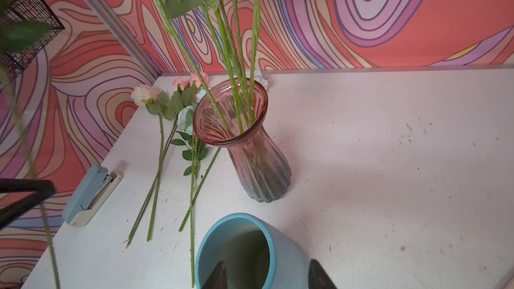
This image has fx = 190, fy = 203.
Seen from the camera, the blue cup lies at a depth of 147 millimetres.
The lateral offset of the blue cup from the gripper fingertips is 4 millimetres right.
